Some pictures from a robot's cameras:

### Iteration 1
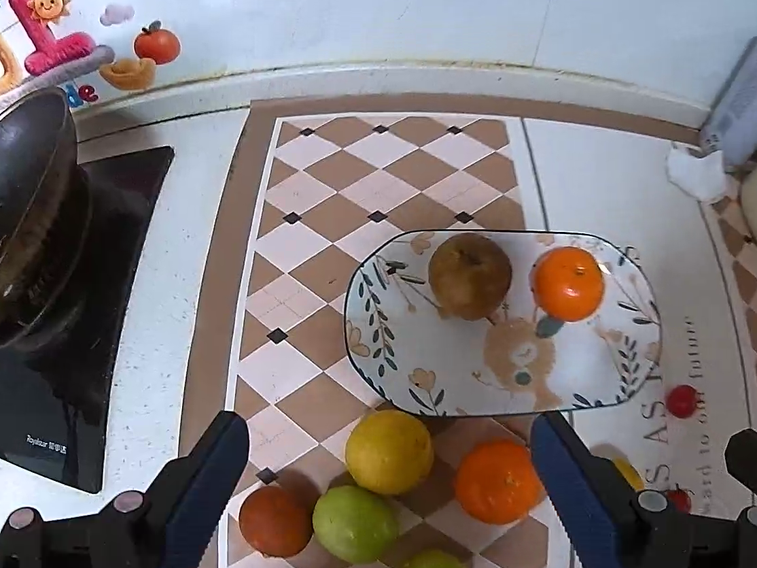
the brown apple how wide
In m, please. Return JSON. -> {"result_m": 0.064}
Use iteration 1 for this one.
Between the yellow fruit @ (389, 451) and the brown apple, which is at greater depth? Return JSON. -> {"result": "brown apple"}
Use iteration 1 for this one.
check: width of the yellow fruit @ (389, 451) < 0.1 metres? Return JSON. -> {"result": true}

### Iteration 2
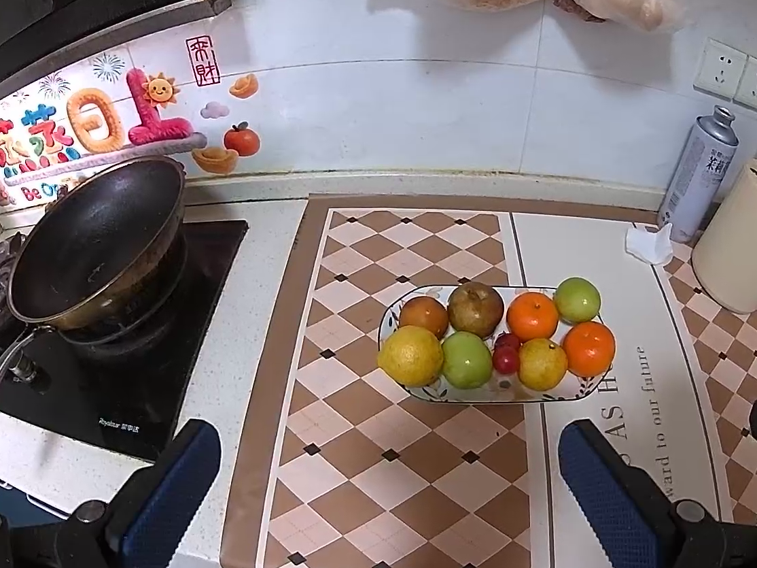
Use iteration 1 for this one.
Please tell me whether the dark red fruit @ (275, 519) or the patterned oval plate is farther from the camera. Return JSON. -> {"result": "patterned oval plate"}
